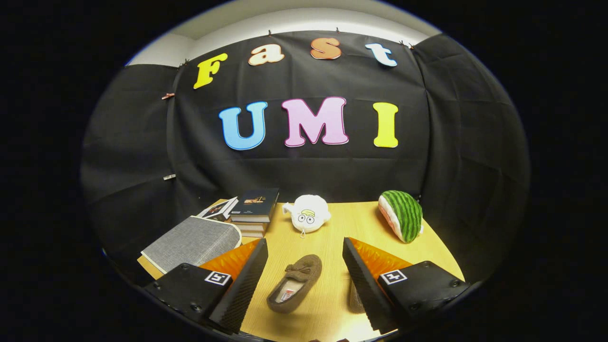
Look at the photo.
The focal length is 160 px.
depth offset the pale wooden worktop at (332, 223) relative to the dark-covered volume uppermost at (254, 209)	9 cm
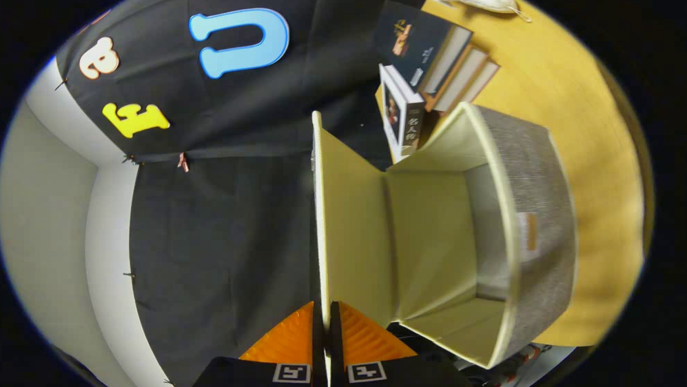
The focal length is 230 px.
depth offset the point at (244, 152) relative to the point at (362, 356)	96 cm
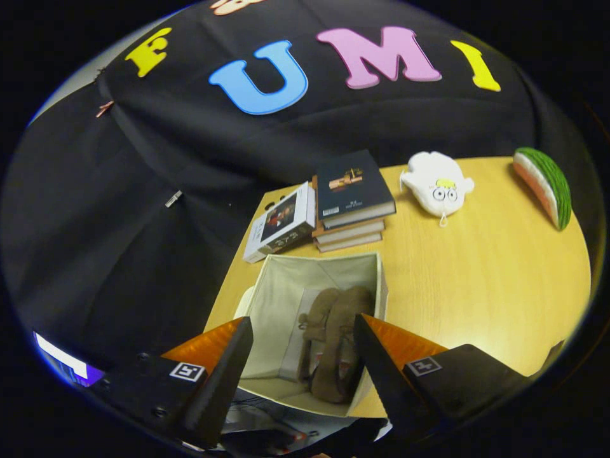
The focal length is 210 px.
depth offset the point at (272, 111) relative to the white toy at (437, 182)	22 cm
